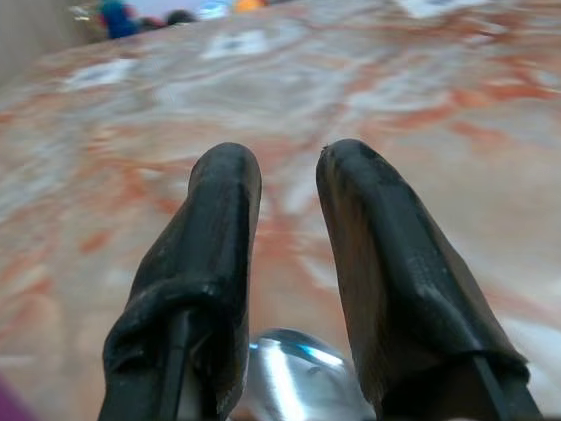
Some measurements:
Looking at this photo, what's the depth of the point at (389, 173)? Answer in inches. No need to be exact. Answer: Approx. 3 inches.
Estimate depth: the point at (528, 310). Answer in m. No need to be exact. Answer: Approx. 0.18 meters.
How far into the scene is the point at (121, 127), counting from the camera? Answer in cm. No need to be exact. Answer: Approx. 45 centimeters.
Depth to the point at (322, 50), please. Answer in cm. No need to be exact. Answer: Approx. 50 centimeters.
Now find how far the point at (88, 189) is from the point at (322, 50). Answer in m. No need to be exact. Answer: Approx. 0.32 meters.
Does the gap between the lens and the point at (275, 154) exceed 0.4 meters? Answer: No.
